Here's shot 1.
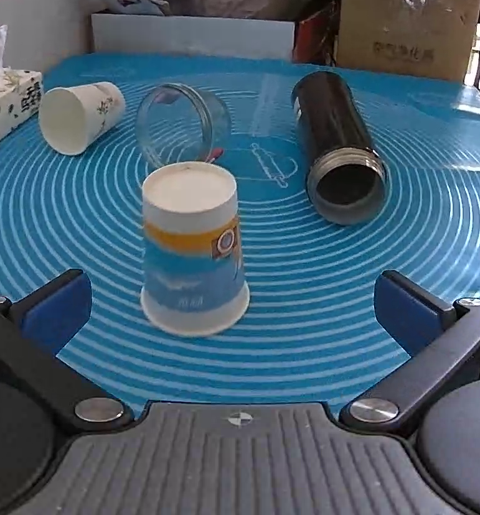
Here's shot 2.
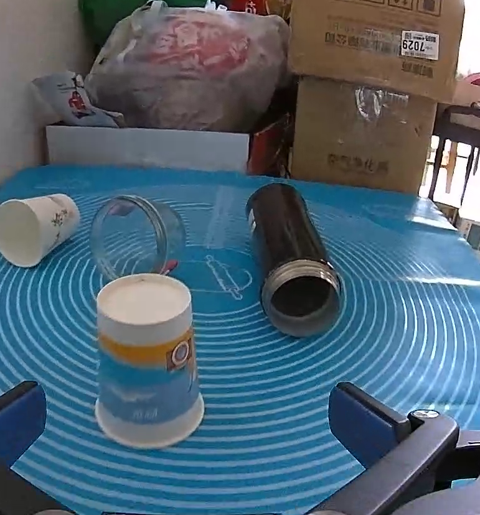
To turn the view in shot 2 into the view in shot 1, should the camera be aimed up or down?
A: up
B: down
B: down
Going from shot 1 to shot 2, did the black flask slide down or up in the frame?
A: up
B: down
B: down
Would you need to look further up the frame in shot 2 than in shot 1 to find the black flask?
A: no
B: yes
A: no
